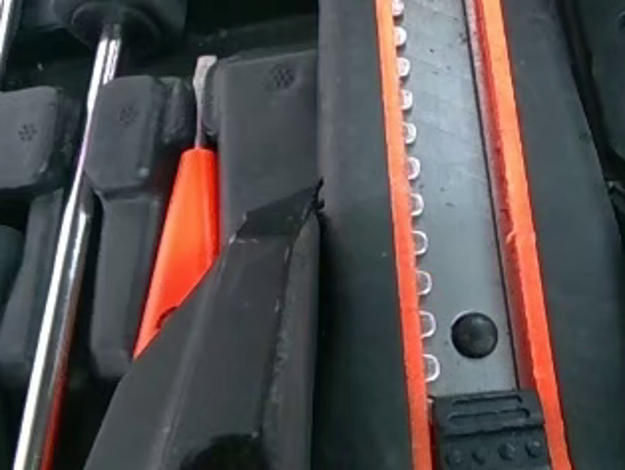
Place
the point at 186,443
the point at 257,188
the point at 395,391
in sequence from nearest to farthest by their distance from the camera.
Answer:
the point at 186,443, the point at 395,391, the point at 257,188

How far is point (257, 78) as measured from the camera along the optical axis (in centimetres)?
12.5

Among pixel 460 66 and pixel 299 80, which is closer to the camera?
pixel 460 66

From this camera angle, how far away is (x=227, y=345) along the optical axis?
66 millimetres

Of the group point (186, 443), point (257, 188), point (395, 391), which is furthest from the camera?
point (257, 188)

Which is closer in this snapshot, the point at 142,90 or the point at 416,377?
the point at 416,377

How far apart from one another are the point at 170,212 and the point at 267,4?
4.6 centimetres

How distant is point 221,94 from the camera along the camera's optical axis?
0.410ft

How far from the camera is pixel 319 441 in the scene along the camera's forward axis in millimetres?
78

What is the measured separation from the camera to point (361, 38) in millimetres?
98

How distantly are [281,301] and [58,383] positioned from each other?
6.5 centimetres

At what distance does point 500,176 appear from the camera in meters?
0.09

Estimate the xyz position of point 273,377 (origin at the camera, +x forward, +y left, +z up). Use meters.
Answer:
(0.064, 0.003, -0.011)

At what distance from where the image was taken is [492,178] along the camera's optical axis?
0.296 ft

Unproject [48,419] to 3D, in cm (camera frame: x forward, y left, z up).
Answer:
(12.1, 3.8, -2.6)

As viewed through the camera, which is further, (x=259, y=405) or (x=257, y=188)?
(x=257, y=188)

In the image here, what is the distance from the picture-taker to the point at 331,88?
0.10m

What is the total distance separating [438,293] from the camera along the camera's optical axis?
0.286ft

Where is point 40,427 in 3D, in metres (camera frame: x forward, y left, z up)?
(0.120, 0.039, -0.027)

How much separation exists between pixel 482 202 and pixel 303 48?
53 millimetres

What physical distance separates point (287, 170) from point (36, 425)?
0.169ft

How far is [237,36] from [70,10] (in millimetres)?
29

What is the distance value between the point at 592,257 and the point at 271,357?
0.123 ft
